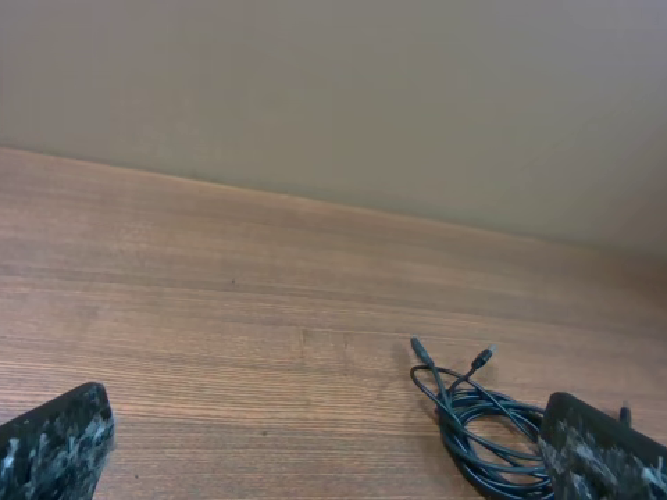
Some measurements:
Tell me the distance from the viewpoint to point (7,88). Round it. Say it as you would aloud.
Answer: Fifty-two centimetres
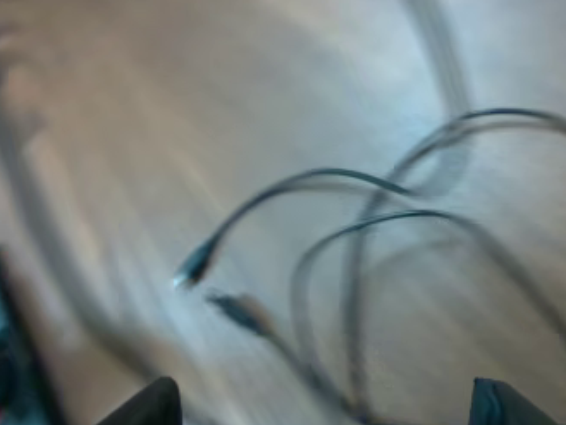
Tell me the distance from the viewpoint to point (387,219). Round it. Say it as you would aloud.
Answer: Thirty-four centimetres
